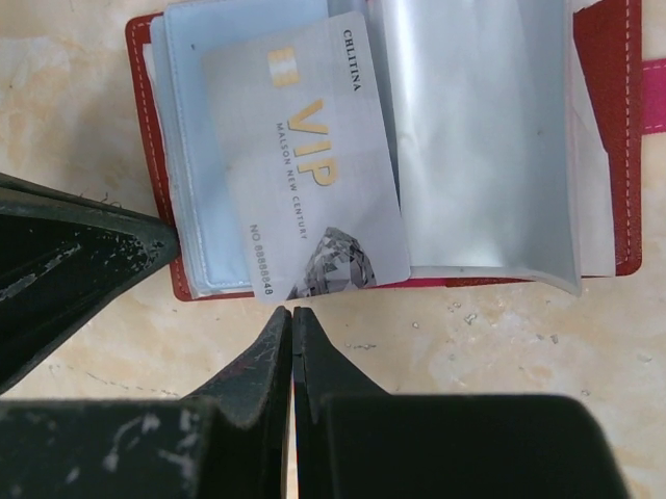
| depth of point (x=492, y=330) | 160 mm |
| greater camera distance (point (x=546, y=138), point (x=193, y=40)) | Point (x=193, y=40) |
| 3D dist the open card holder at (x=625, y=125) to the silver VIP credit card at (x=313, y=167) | 91 mm |
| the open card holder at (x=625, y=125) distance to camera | 133 mm |
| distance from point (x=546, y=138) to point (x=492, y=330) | 70 mm |
